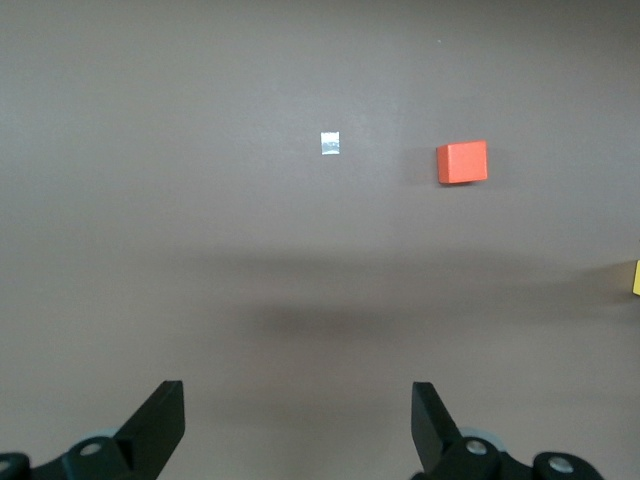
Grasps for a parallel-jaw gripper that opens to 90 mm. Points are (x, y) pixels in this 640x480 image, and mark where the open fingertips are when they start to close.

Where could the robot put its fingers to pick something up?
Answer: [[457, 192], [459, 133]]

